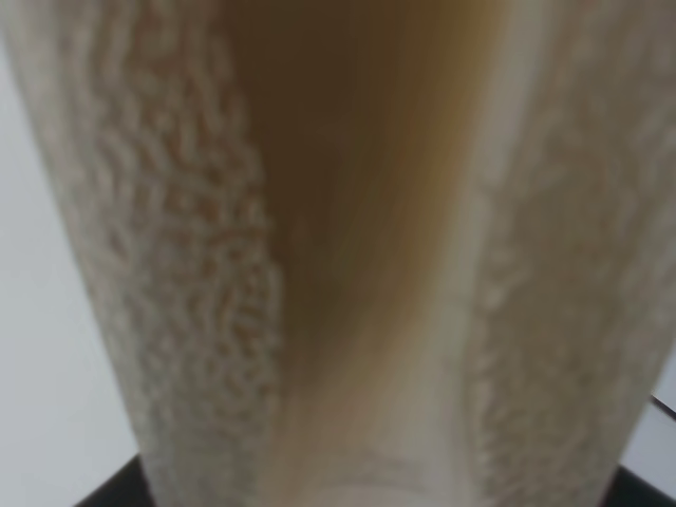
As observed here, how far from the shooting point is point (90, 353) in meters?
0.263

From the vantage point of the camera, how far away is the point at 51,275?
0.761 feet

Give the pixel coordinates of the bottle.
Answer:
(349, 255)

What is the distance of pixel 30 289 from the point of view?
0.230 m

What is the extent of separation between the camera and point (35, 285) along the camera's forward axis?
230 mm

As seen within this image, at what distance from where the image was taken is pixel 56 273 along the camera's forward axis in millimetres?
233

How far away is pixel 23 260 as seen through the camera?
0.221 meters

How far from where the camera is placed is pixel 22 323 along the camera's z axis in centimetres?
23.6
